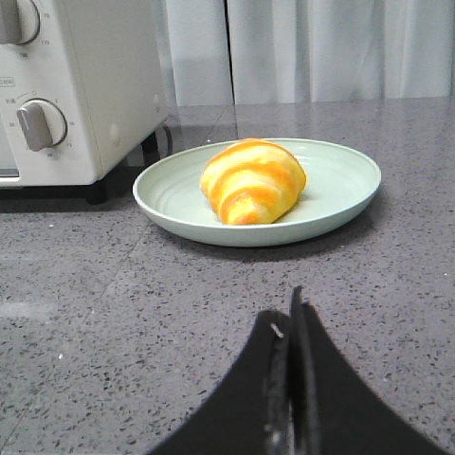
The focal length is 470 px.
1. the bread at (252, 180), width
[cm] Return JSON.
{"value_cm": 7.7}
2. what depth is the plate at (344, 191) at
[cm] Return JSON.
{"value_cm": 39.3}
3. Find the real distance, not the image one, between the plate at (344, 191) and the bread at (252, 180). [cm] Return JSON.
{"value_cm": 9.3}
